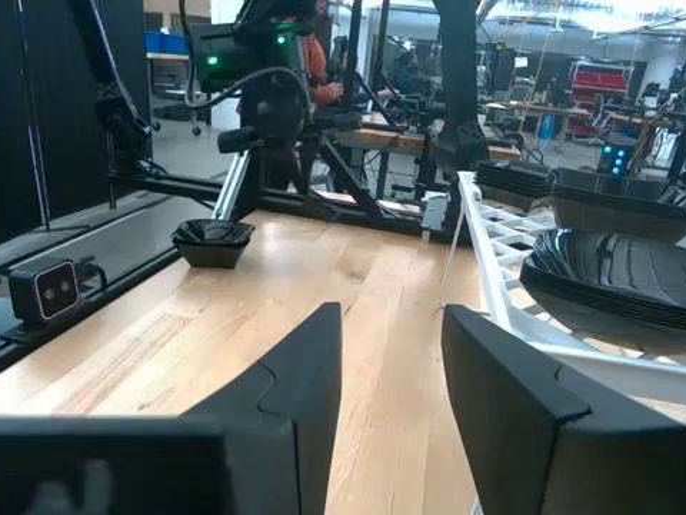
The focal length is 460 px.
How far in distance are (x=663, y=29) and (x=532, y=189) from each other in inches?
184.86

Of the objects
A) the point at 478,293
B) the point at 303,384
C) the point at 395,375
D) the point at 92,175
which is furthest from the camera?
the point at 92,175

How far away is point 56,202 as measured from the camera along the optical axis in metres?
2.586

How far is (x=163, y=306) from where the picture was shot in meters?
0.473

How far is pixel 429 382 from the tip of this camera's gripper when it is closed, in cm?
30.9

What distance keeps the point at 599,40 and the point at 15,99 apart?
4.326m

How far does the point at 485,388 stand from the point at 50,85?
9.628 ft

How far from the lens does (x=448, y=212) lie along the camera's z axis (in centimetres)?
75.0

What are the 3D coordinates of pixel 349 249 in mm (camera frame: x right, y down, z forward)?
(10, -11, 679)

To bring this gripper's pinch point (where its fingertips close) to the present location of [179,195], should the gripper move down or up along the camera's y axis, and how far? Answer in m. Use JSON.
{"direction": "up", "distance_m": 0.138}

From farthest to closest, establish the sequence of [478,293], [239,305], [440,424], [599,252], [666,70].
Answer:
[666,70]
[478,293]
[239,305]
[440,424]
[599,252]

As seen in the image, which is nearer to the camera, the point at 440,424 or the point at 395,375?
the point at 440,424

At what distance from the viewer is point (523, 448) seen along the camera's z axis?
0.220ft

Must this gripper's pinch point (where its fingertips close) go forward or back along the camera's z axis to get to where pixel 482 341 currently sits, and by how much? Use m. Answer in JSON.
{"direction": "back", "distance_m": 0.025}

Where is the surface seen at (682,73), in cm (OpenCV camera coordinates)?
(292.8, -158.2, 391.5)

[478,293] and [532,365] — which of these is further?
[478,293]

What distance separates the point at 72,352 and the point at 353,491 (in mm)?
264

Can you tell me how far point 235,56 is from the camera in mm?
533

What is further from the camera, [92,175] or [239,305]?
[92,175]

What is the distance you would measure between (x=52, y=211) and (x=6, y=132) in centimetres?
48.8

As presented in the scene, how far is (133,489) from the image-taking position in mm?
35

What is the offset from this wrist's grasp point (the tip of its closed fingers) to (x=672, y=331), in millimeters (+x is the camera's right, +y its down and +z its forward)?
(110, 8, 60)

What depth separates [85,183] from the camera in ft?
9.047

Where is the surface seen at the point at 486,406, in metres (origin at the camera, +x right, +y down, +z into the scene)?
(0.025, 0.026, 0.080)

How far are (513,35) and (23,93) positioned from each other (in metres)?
3.722

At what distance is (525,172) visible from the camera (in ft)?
1.314

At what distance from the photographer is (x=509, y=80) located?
4.183 m
